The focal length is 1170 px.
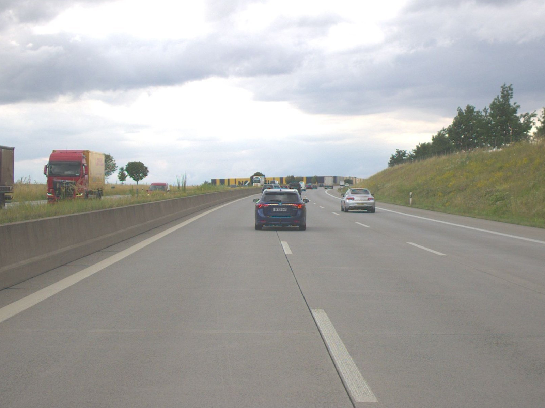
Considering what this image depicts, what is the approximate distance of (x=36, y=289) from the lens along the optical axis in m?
16.8

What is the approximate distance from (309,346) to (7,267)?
7137 millimetres

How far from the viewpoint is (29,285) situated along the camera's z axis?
1748cm

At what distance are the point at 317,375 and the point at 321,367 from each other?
399mm

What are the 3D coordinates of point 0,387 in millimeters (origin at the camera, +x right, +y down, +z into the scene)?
(-2057, 1385, 8856)

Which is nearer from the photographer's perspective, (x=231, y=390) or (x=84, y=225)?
(x=231, y=390)

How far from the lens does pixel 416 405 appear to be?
818 cm

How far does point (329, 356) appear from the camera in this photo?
10500mm

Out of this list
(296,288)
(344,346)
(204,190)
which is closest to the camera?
(344,346)

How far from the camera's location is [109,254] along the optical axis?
25.1 m

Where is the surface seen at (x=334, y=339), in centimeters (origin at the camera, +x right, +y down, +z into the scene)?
(62, 135, 1162)

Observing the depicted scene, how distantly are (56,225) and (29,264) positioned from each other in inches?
116

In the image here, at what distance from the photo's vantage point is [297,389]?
28.9 ft

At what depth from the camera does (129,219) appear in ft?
105

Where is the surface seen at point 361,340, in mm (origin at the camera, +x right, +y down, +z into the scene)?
(893, 1358, 11707)

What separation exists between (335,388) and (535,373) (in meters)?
1.88

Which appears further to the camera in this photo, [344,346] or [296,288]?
[296,288]

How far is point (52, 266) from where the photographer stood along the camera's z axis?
20.1 meters

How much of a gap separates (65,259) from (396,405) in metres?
14.1

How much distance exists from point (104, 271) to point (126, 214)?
10.9m

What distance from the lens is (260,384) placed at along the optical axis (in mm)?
9010

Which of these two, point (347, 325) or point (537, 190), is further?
point (537, 190)

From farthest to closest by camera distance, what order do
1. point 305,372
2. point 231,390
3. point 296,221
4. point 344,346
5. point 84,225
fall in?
point 296,221 > point 84,225 > point 344,346 > point 305,372 > point 231,390
